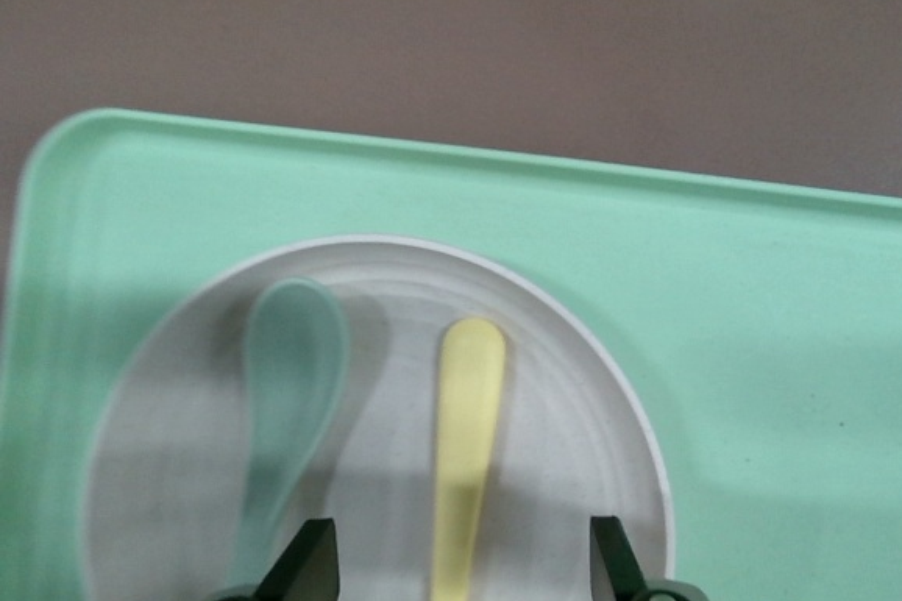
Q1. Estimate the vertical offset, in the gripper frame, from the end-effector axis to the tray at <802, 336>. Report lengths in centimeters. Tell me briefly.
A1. It's 4.9 centimeters up in the gripper's frame.

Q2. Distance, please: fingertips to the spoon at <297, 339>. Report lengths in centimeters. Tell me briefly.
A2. The spoon at <297, 339> lies roughly 9.1 centimeters from the fingertips.

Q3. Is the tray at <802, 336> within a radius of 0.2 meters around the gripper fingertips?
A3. yes

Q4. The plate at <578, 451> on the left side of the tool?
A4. no

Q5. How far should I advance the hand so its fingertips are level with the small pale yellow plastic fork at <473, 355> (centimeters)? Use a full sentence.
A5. For the fingertips to be even with the small pale yellow plastic fork at <473, 355>, the arm must advance 5.1 centimeters.

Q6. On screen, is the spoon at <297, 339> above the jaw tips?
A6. Yes.

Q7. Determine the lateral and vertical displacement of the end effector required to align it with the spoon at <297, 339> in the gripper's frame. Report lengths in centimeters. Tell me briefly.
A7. You'd move 5.9 centimeters left and 4.9 centimeters up.

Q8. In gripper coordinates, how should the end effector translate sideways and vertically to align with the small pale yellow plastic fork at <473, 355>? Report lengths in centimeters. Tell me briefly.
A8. You'd move 0.1 centimeters right and 4.3 centimeters up.

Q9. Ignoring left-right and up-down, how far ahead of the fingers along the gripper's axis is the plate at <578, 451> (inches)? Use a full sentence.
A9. The remaining forward travel before the fingers are even with the plate at <578, 451> is 2.0 inches.

